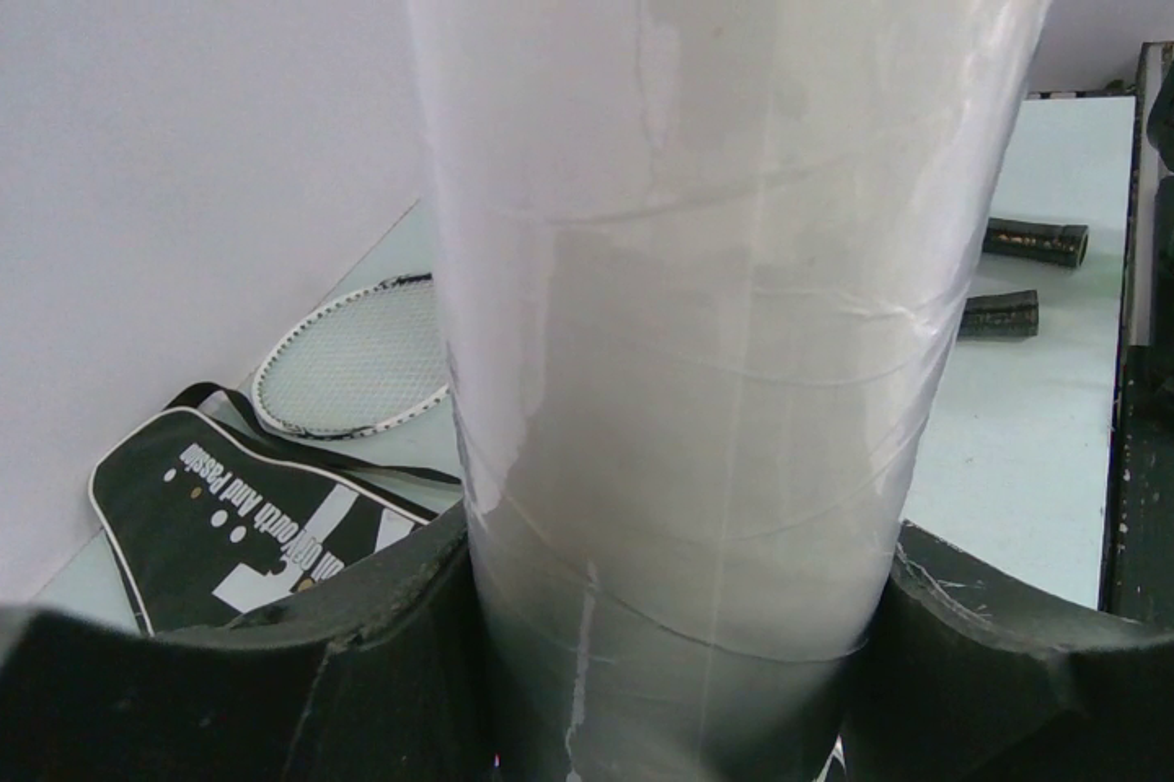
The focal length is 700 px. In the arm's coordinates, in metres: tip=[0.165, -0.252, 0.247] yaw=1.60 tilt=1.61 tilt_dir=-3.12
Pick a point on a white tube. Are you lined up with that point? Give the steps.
White tube: at (714, 162)
Going straight down, the gripper lands at: (814, 765)
Error right in the picture ≈ 0.029 m, after correcting for the viewing angle (in raw pixels, the point is left of the landing spot)
Error up in the picture ≈ -0.038 m, after correcting for the viewing angle (in raw pixels, the point is above the landing spot)
Picture right, in the arm's axes = (cos(yaw), sin(yaw)) = (cos(1.60), sin(1.60)) = (-0.029, 1.000)
Picture up, in the arm's axes = (-sin(yaw), cos(yaw)) = (-1.000, -0.029)
Move = error right × picture right + error up × picture up = 0.029 × (-0.029, 1.000) + (-0.038) × (-1.000, -0.029) = (0.037, 0.030) m
Goal = tip + move = (0.165, -0.252) + (0.037, 0.030) = (0.202, -0.222) m
Distance to move = √(0.037² + 0.030²) = 0.048 m
Lined up (within 0.02 m)? 0.048 ≥ 0.02, so no
